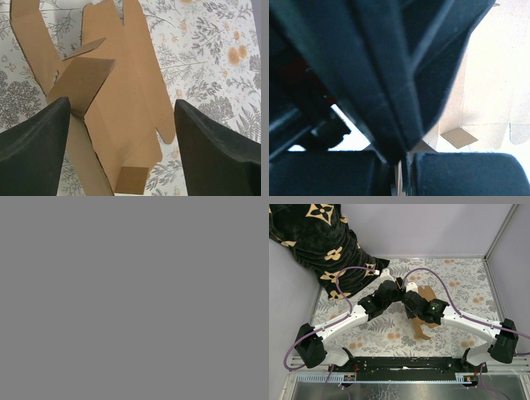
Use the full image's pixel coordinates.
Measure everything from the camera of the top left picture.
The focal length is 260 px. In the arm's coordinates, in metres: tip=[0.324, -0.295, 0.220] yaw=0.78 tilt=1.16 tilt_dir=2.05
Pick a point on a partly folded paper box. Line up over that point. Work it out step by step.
Partly folded paper box: pixel (130, 75)
Where the gripper would land: (27, 115)
Gap right in the image ~ 0.148 m
Gap up in the image ~ 0.064 m
Image right, in the arm's axes = (cos(yaw), sin(yaw)) = (cos(0.78), sin(0.78)) = (0.711, 0.703)
Image up, in the arm's axes = (-sin(yaw), cos(yaw)) = (-0.703, 0.711)
Move = gap right * image right + gap up * image up = 0.148 * (0.711, 0.703) + 0.064 * (-0.703, 0.711) = (0.060, 0.150) m
Target = tip + move = (0.324, -0.295) + (0.060, 0.150) = (0.384, -0.145) m
Distance to move = sqrt(0.060**2 + 0.150**2) = 0.162 m
Lined up before moving (within 0.02 m)? 0.162 >= 0.02, so no
